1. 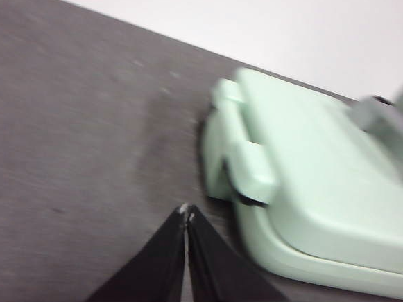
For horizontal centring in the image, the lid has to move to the left.
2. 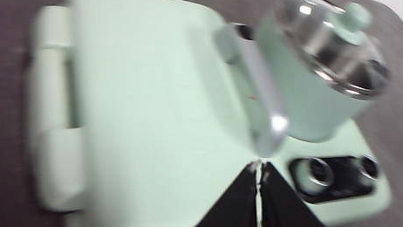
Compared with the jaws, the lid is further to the right in the image.
